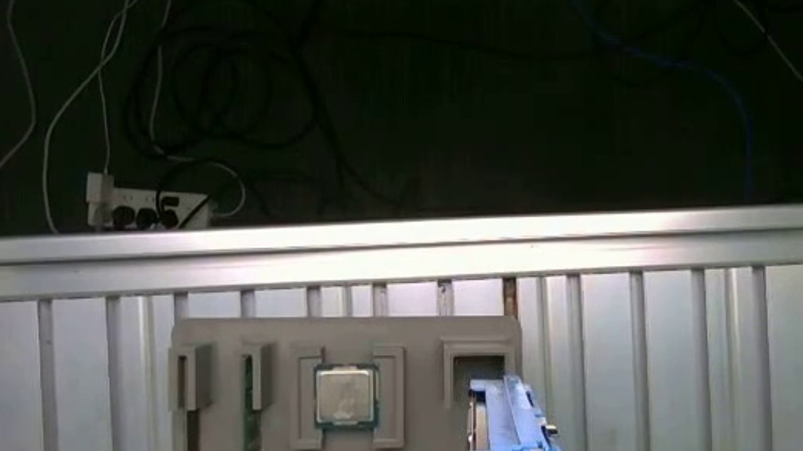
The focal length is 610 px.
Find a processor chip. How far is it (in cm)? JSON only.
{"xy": [346, 388], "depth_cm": 35.1}
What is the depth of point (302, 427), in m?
0.353
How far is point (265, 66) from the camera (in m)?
1.185
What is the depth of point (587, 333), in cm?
37.9
